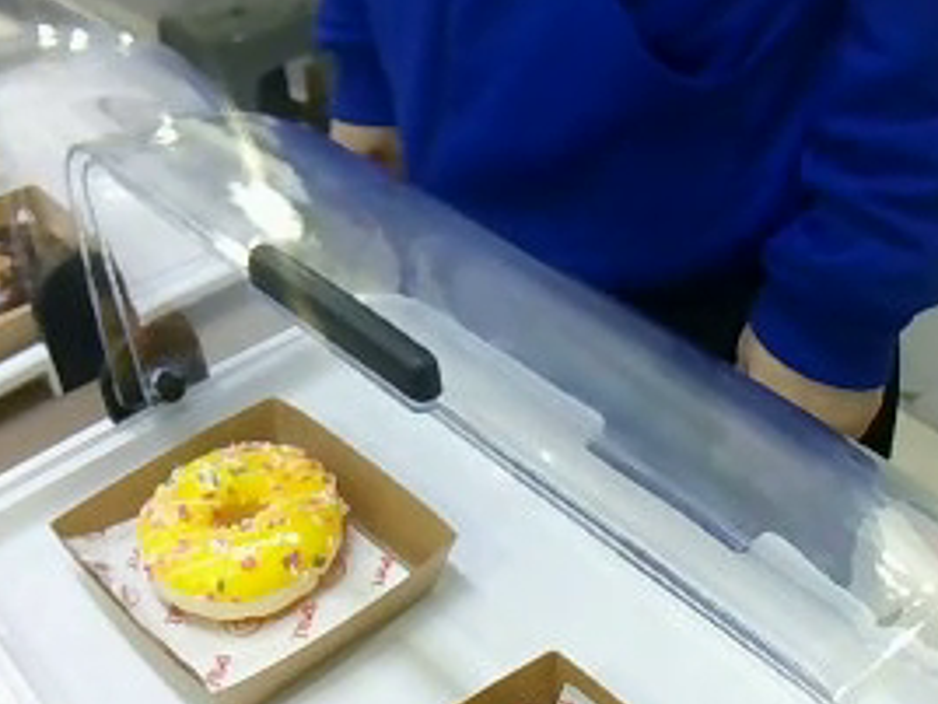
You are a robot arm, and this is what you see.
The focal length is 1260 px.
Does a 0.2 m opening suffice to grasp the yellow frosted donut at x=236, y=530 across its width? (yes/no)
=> Yes.
